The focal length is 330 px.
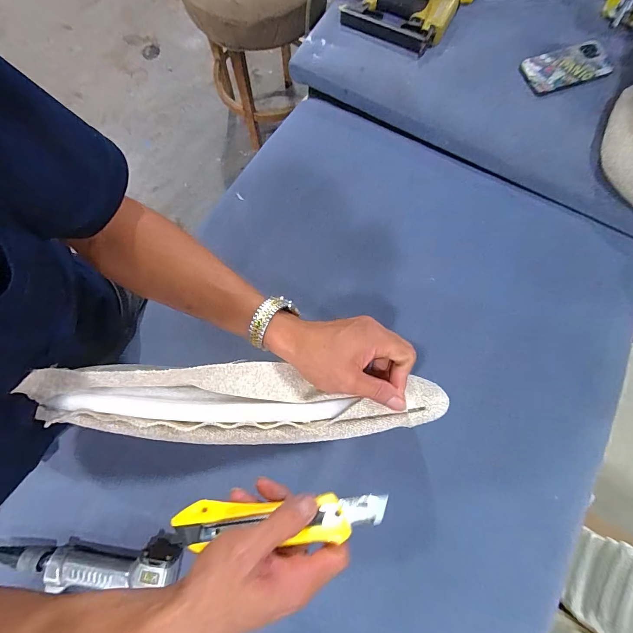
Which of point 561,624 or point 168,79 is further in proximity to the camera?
point 168,79

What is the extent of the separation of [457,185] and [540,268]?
0.21 meters

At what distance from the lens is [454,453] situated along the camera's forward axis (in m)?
0.54

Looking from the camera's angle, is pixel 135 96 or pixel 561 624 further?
pixel 135 96

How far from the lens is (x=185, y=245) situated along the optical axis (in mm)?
314

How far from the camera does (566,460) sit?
0.51 metres

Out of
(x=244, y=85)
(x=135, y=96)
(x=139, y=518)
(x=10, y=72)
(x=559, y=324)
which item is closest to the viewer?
(x=10, y=72)

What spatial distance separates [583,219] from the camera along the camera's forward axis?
0.57m

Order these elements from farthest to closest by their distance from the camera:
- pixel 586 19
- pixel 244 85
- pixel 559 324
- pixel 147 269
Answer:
pixel 244 85 → pixel 586 19 → pixel 559 324 → pixel 147 269

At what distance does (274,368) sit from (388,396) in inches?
4.36

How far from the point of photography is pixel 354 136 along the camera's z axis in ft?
2.08

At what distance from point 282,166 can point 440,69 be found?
0.35 m

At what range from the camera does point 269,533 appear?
22.9 centimetres

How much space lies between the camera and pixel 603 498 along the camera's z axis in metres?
1.16

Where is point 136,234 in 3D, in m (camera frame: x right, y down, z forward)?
(-0.169, -0.077, 0.309)

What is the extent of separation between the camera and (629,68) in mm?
615

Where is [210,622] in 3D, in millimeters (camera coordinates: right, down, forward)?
(-68, 197, 212)

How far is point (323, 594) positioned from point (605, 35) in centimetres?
109.0

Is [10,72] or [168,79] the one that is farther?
[168,79]

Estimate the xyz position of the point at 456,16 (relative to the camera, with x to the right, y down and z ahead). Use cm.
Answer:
(26.8, -57.5, 62.9)

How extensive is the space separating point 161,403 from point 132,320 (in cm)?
28.6

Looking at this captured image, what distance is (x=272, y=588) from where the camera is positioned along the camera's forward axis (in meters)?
0.22

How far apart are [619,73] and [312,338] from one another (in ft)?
2.59
